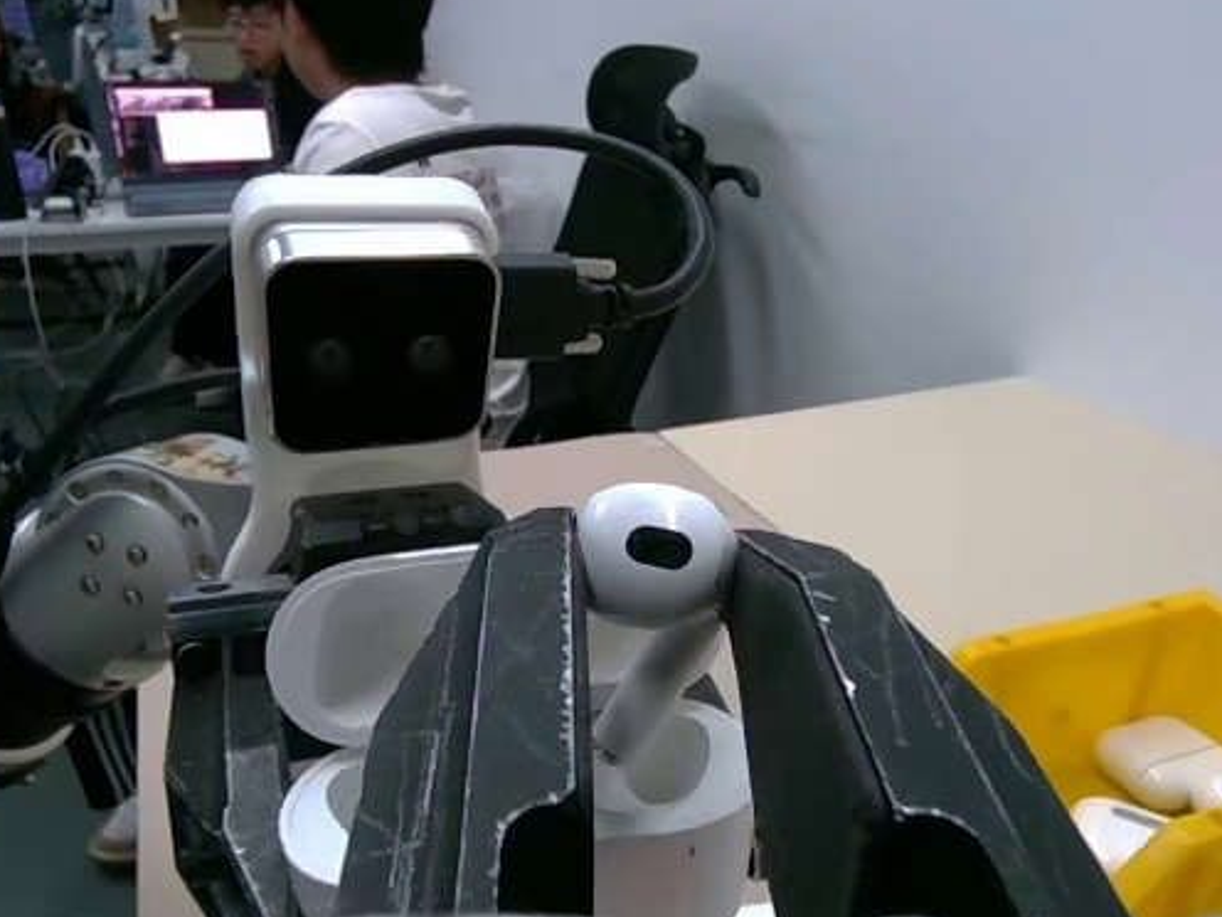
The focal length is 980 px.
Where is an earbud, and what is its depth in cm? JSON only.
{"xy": [659, 548], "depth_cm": 9.8}
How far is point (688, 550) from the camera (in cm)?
9.8
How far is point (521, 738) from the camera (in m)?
0.063
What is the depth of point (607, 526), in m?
0.099
